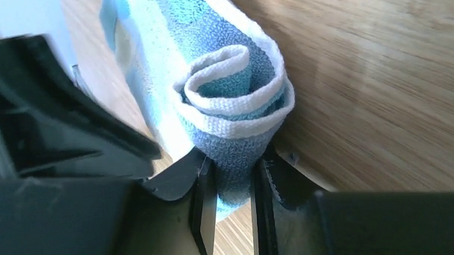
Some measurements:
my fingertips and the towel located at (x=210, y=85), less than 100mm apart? yes
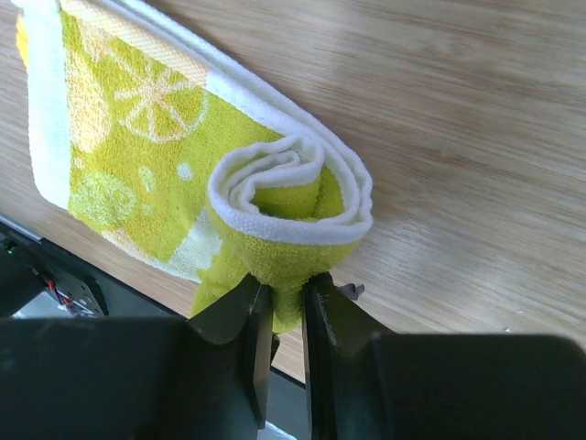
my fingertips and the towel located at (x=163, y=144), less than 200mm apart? yes
